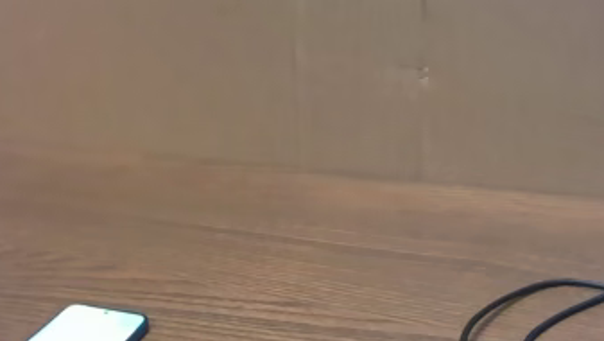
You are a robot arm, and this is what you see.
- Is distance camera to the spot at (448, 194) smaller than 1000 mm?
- Yes.
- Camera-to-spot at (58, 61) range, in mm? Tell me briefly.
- About 813 mm from the camera.
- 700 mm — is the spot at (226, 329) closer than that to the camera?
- Yes.
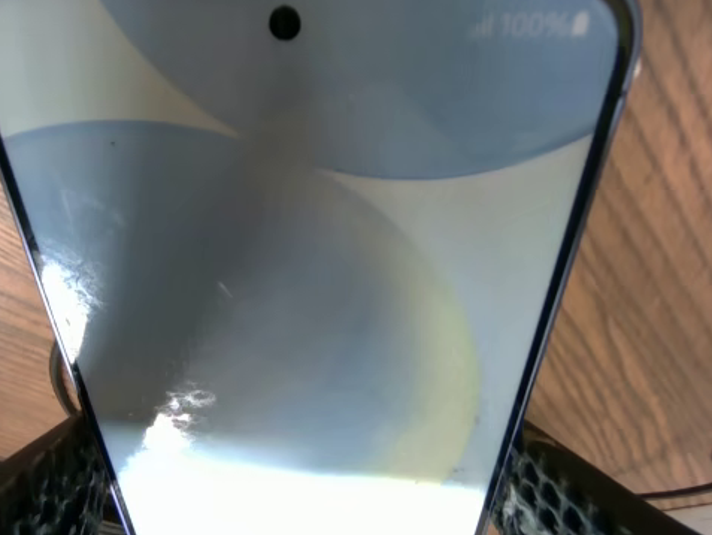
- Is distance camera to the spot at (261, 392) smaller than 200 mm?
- Yes.
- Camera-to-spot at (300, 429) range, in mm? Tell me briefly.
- About 83 mm from the camera.
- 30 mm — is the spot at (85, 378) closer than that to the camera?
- No.
